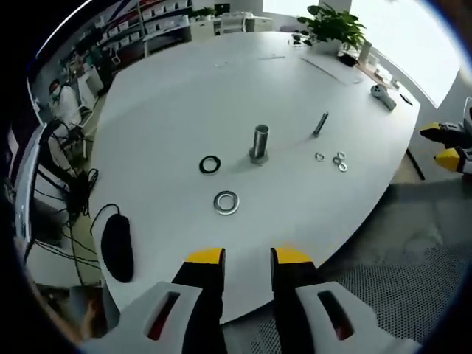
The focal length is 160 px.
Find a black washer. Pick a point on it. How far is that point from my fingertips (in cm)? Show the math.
Where the fingertips would meet: at (241, 237), depth: about 12.4 cm
Black washer: at (215, 158), depth: about 24.9 cm
Ahead = object depth - fingertip depth = 24.9 - 12.4 = 12.5 cm
Right of the fingertips: about -4.5 cm
Down from the fingertips: about -8.1 cm
Total distance = sqrt(ahead^2 + right^2 + down^2) = sqrt(12.5^2 + (-4.5)^2 + (-8.1)^2) = 15.6 cm
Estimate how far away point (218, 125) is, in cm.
28.4
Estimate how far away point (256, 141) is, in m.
0.210
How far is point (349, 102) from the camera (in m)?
0.354
